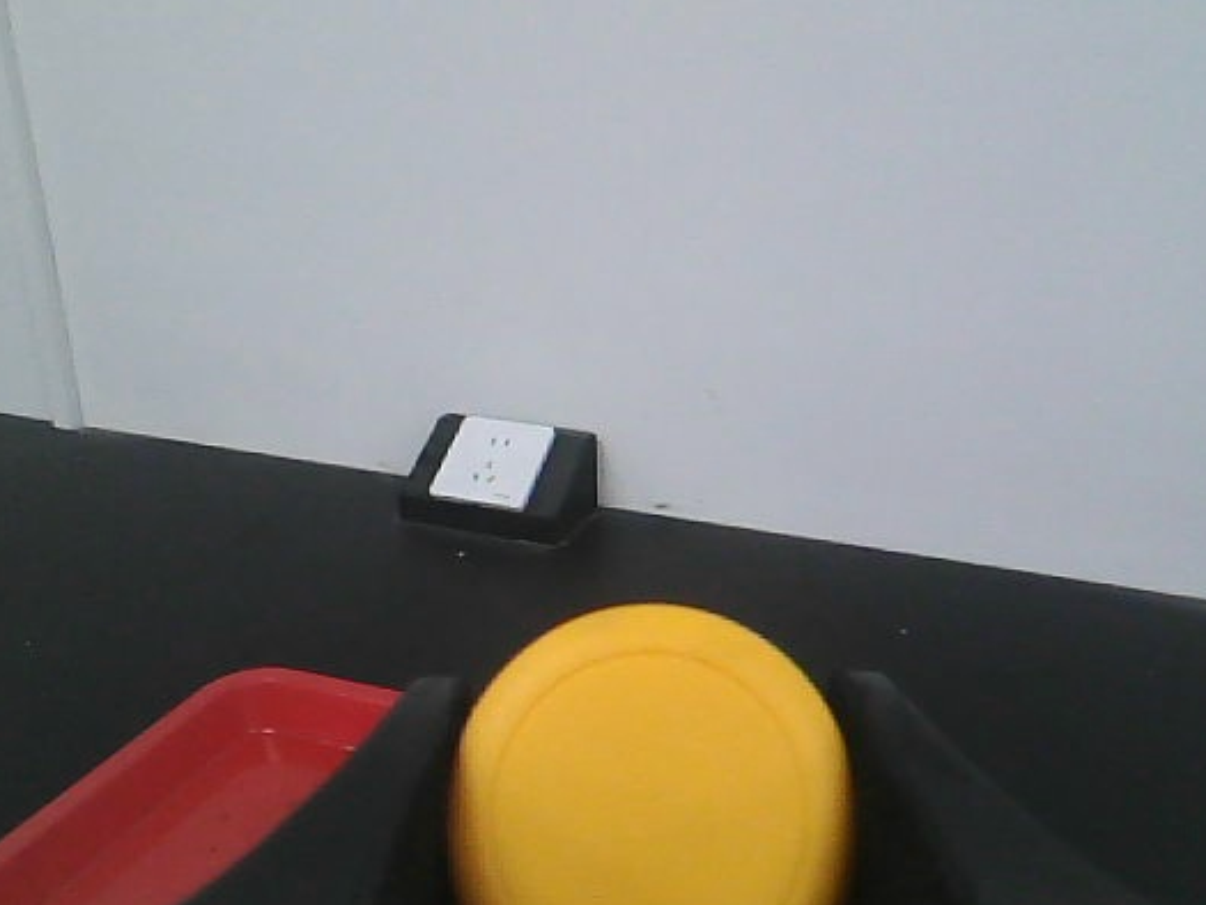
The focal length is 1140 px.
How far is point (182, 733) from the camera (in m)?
0.63
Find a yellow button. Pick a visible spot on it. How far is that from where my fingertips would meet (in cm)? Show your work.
Where the fingertips would meet: pixel (646, 760), depth ≈ 12.0 cm
Yellow button: pixel (655, 789), depth ≈ 9.6 cm
Forward = object depth - fingertip depth = 9.6 - 12.0 = -2.4 cm
Right of the fingertips ≈ 0.1 cm
Down from the fingertips ≈ -0.4 cm
Distance = sqrt(forward^2 + right^2 + down^2) = sqrt((-2.4)^2 + 0.1^2 + (-0.4)^2) = 2.4 cm
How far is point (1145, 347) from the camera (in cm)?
80.0
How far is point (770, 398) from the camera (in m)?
0.91
